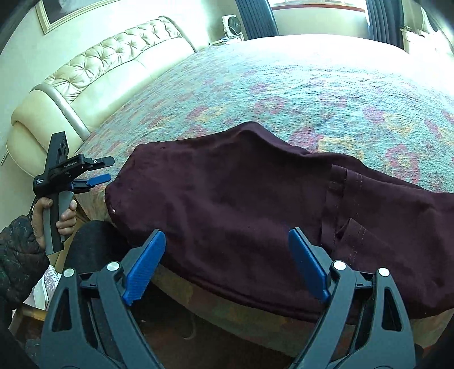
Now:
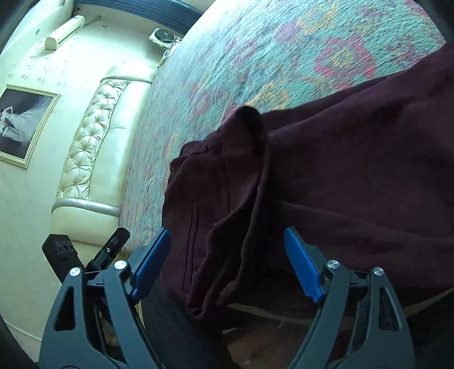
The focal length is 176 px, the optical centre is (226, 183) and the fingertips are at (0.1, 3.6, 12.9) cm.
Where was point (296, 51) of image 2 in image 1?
[376, 133]
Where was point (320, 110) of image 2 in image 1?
[388, 181]
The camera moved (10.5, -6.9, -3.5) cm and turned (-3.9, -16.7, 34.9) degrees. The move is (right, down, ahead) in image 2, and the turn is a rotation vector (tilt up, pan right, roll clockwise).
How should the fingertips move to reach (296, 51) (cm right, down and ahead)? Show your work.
Same point in image 1: (376, 133)
Lens distortion: too large to triangulate
Depth by eye: about 14.9 cm
Right of the camera: about 8.2 cm
Down from the camera: about -15.4 cm
From the fingertips = (right, down, depth) - fingertips = (8.2, -15.4, 14.9) - (0.1, 3.6, 12.9) = (8.1, -19.0, 2.0) cm
If I closed now, would that point be between the fingertips? no
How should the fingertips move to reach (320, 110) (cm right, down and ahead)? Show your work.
Same point in image 1: (388, 181)
Lens distortion: too large to triangulate
Depth by eye: about 11.7 cm
Right of the camera: about 7.5 cm
Down from the camera: about -5.9 cm
From the fingertips = (right, down, depth) - fingertips = (7.5, -5.9, 11.7) - (0.1, 3.6, 12.9) = (7.4, -9.5, -1.2) cm
If I closed now, would that point be between the fingertips? no
